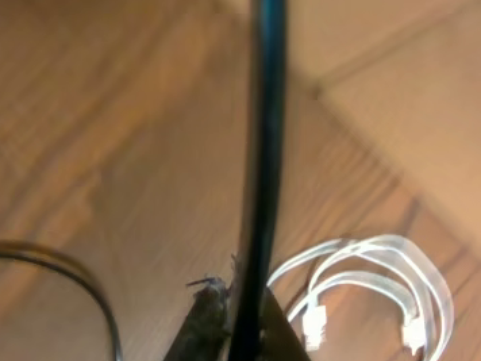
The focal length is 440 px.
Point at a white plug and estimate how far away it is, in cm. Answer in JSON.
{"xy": [316, 313], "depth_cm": 32.9}
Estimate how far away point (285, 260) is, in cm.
32.8
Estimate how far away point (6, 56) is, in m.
0.292
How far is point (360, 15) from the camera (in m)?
0.254
